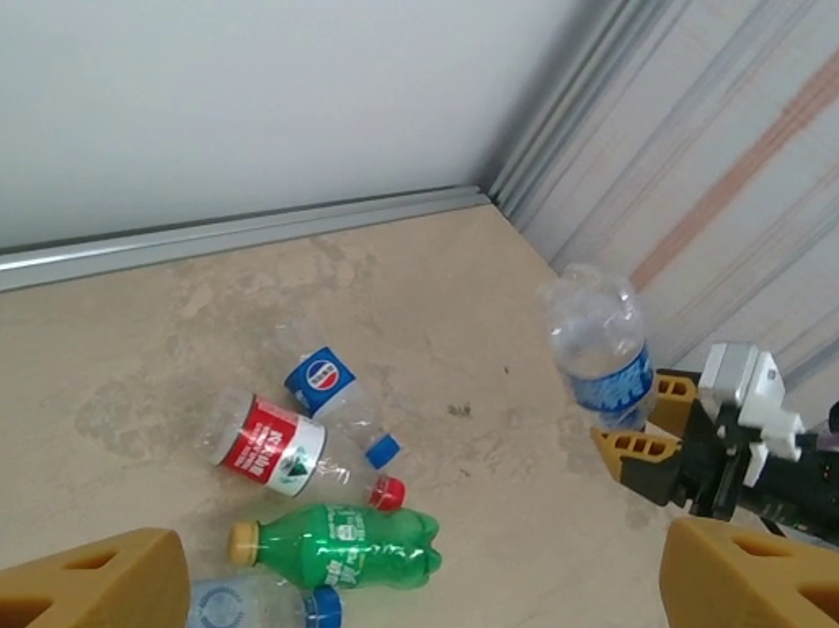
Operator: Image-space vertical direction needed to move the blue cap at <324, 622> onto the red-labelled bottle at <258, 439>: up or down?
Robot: up
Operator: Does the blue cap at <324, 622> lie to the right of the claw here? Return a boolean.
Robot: false
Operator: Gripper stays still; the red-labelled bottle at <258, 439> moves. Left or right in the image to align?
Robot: right
